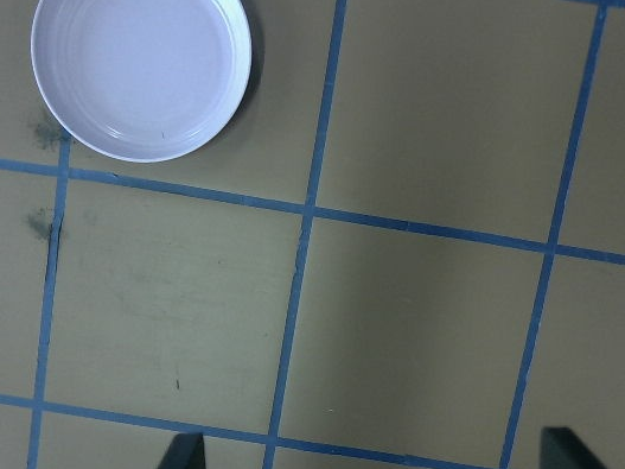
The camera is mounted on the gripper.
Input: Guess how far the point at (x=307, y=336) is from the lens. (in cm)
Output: The point at (x=307, y=336) sits about 54.9 centimetres away.
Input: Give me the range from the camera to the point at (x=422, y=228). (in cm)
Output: Maybe 53.5 centimetres.
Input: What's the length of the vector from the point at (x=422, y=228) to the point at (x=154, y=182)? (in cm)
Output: It's about 26.5 centimetres.
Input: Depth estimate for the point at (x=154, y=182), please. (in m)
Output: 0.538 metres or so.
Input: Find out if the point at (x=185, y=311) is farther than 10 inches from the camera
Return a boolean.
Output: true
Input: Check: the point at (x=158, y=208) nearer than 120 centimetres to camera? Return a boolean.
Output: true
